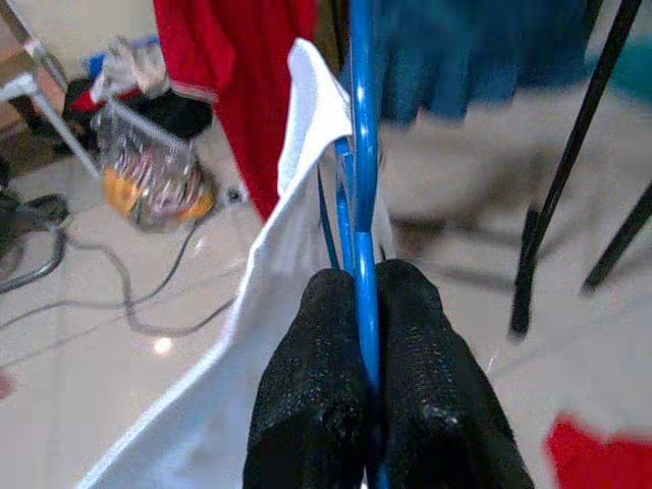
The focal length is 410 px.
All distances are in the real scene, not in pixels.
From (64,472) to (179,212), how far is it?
2.097ft

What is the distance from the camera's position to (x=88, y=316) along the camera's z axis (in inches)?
42.07

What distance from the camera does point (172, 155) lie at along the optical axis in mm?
1106

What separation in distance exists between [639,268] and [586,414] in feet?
1.14

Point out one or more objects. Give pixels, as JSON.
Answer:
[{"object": "blue hanger", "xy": [361, 152]}]

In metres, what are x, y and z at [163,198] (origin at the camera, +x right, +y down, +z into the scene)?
(-0.444, -0.113, 1.116)

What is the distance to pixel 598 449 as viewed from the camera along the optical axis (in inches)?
27.91

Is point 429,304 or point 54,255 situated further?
point 54,255

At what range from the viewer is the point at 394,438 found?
0.186ft

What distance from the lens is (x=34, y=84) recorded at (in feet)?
3.81

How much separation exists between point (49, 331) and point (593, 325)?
4.237 feet

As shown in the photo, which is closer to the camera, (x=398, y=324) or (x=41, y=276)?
(x=398, y=324)

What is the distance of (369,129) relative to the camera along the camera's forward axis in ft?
0.25

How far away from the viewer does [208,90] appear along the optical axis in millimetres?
708

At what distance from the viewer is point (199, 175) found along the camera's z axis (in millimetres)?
1145

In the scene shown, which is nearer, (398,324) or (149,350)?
(398,324)

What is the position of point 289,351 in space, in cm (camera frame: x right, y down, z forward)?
(-0.6, 1.8, 6.7)

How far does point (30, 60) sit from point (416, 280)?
151.4 cm
